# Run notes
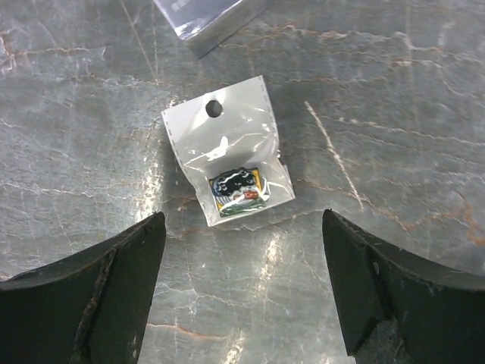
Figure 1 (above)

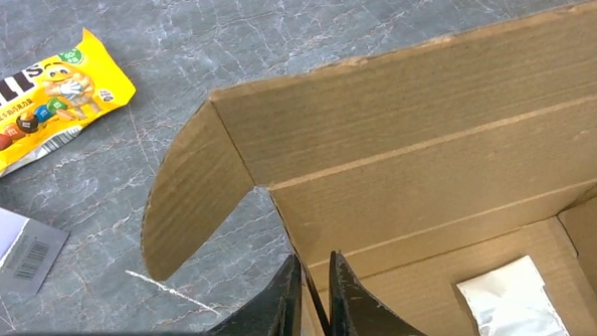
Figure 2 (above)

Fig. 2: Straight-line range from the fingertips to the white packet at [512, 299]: 15.1 cm.
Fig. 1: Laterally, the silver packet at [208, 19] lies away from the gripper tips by 1.1 cm to the left.
